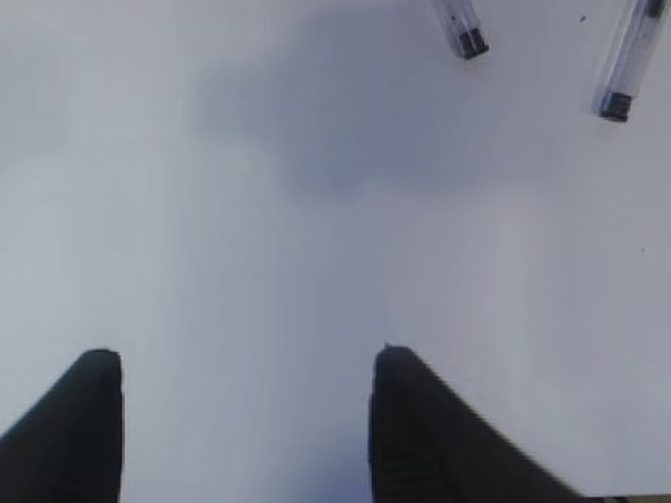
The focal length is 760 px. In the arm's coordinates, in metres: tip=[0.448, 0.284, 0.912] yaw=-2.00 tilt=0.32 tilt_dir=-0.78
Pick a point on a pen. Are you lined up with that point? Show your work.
Pen: pixel (620, 82)
Going straight down, the gripper lands at: (197, 271)
Gap right in the picture ≈ 0.147 m
Gap up in the picture ≈ 0.064 m
Picture right, in the arm's axes = (cos(yaw), sin(yaw)) = (cos(-2.00), sin(-2.00)) = (-0.416, -0.909)
Picture up, in the arm's axes = (-sin(yaw), cos(yaw)) = (0.909, -0.416)
Move = gap right × picture right + gap up × picture up = 0.147 × (-0.416, -0.909) + 0.064 × (0.909, -0.416) = (-0.003, -0.160) m
Goal = tip + move = (0.448, 0.284) + (-0.003, -0.160) = (0.445, 0.124) m
Length of the move = √((-0.003)² + (-0.160)²) = 0.160 m
Lined up (within 0.02 m)? 0.160 ≥ 0.02, so no
